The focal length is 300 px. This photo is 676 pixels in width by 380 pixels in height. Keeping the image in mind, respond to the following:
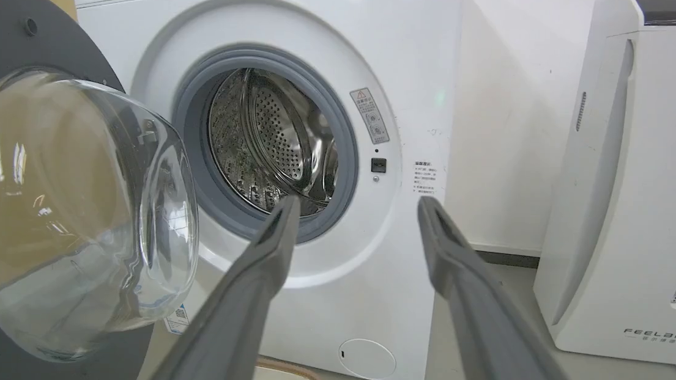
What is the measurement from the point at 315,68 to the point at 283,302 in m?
0.423

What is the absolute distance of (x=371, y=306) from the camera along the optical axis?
1.724 ft

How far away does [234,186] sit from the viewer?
2.120 ft

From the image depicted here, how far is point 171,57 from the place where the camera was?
1.584 ft

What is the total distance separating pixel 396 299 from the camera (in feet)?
1.654

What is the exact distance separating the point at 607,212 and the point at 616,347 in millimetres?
332

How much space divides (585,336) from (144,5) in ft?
3.386

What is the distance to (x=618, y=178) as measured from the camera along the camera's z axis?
0.481 meters

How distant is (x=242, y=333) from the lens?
6.6 centimetres

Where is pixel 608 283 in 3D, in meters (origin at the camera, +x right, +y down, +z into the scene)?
(0.524, 0.183, 0.545)

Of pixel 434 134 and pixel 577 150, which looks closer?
pixel 434 134

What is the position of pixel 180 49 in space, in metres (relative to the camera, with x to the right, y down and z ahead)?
(-0.242, -0.218, 0.472)

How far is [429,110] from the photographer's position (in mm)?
377

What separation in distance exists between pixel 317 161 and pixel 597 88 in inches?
25.88

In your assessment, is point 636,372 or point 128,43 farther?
point 636,372

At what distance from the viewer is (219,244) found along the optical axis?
0.583 meters
